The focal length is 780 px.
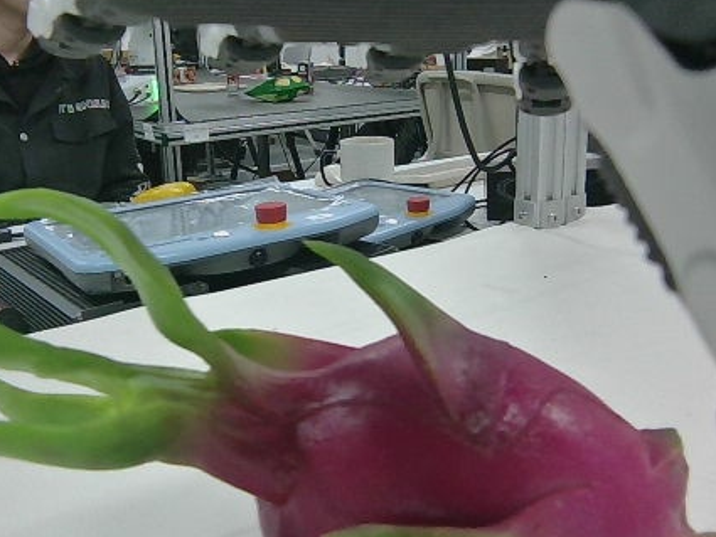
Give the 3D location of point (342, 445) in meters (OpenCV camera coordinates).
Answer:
(-0.004, 0.047, 0.208)

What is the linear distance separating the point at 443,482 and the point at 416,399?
0.022 metres

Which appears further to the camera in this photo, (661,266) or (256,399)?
(256,399)

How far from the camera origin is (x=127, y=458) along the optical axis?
0.203 meters

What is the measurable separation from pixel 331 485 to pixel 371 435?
0.017 m

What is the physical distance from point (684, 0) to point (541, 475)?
146 millimetres

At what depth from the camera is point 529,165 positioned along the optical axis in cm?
73.5

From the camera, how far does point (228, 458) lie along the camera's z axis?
0.214 metres

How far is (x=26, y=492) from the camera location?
13.37 inches

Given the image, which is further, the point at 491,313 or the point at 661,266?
the point at 491,313

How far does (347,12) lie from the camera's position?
10.0cm

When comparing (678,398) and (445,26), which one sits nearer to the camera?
(445,26)

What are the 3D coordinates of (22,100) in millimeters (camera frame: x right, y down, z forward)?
(-611, -307, 1378)

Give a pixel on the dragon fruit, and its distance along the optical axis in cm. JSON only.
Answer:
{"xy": [450, 485], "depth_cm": 19.8}

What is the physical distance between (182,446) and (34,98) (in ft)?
4.423

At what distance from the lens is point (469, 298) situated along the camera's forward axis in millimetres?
563

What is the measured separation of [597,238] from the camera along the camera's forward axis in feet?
2.285

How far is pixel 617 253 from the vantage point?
65.3 centimetres
